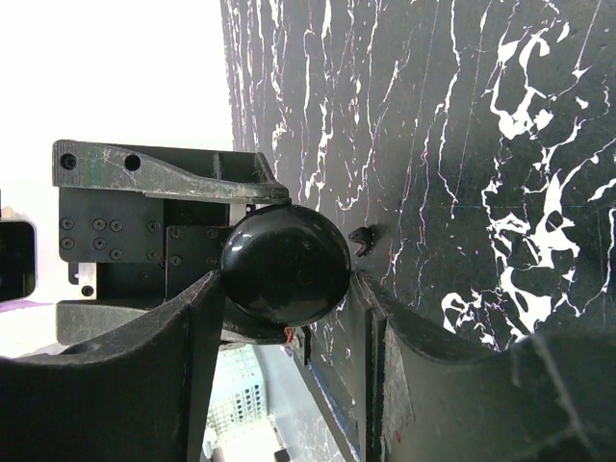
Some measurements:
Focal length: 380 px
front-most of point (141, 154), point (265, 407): point (141, 154)
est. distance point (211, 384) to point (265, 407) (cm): 87.0
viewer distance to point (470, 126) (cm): 18.4
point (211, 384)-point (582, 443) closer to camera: point (582, 443)
